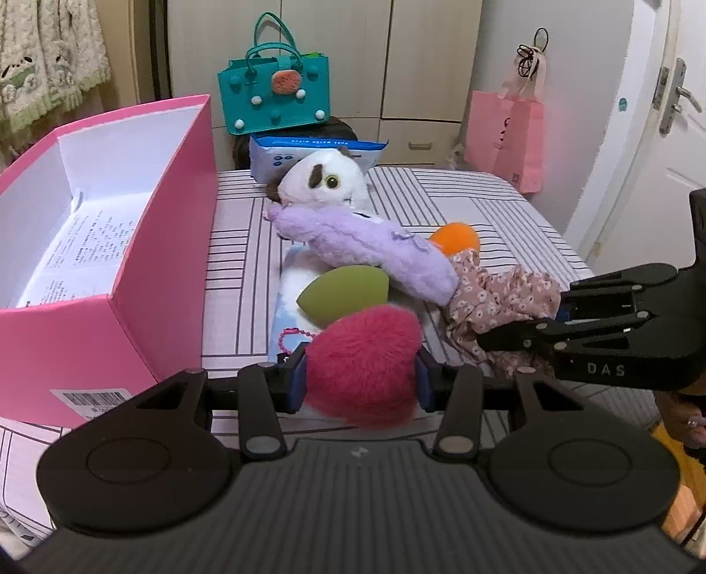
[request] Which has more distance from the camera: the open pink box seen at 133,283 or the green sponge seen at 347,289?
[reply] green sponge
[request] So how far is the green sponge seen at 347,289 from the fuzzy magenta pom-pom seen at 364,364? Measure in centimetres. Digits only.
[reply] 6
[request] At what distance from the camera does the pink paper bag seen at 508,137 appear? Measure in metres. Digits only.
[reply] 0.84
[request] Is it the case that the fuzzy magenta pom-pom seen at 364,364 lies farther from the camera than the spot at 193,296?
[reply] nope
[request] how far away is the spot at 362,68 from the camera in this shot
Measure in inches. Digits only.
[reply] 38
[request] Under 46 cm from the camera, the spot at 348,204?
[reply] yep
